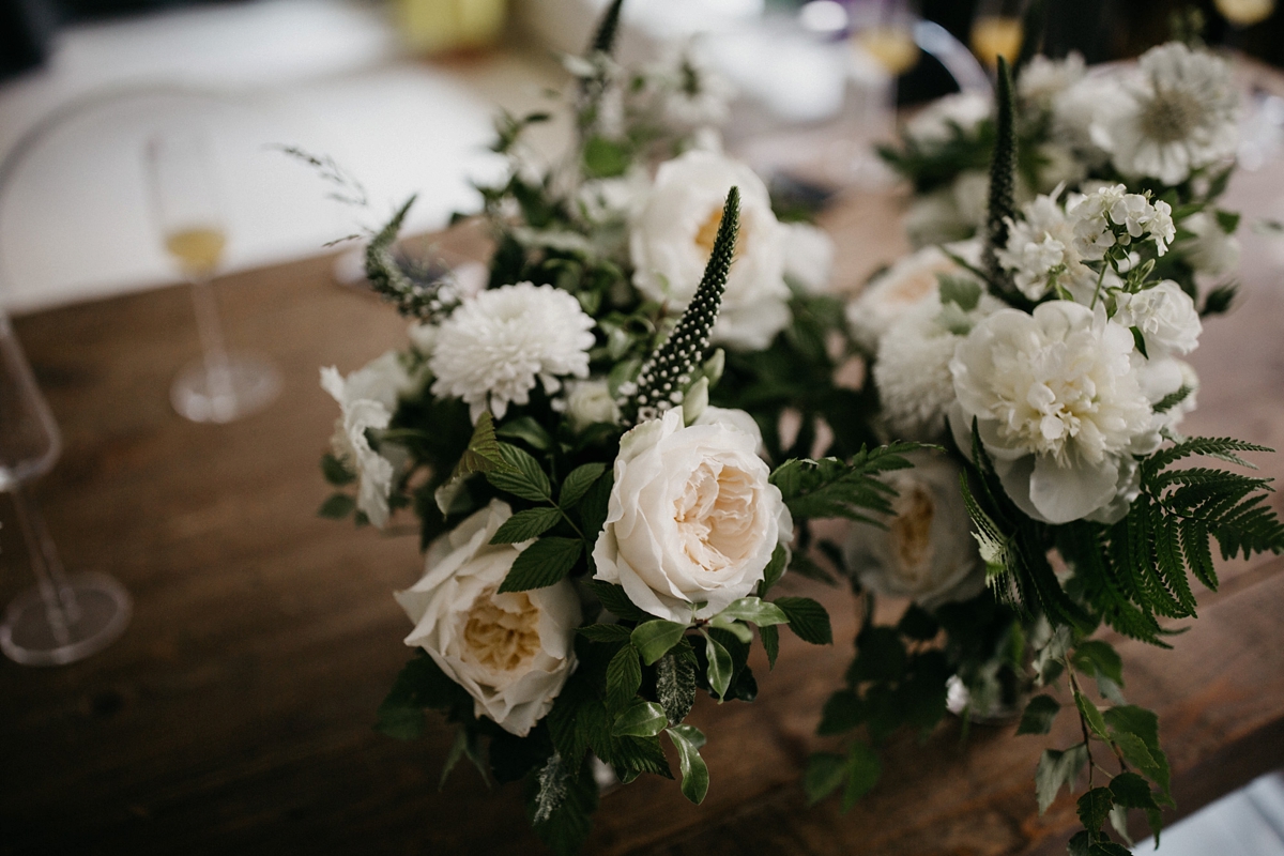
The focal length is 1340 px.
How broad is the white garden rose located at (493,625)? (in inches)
Approx. 3.4 inches.
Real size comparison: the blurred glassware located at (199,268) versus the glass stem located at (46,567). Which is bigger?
The blurred glassware.
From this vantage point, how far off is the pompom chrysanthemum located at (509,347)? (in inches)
Approx. 22.9 inches.
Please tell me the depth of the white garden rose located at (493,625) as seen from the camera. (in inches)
Approx. 22.6 inches.
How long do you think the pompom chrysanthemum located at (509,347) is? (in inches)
Approx. 2.9 inches.
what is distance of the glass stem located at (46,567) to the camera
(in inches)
Approx. 31.3 inches.
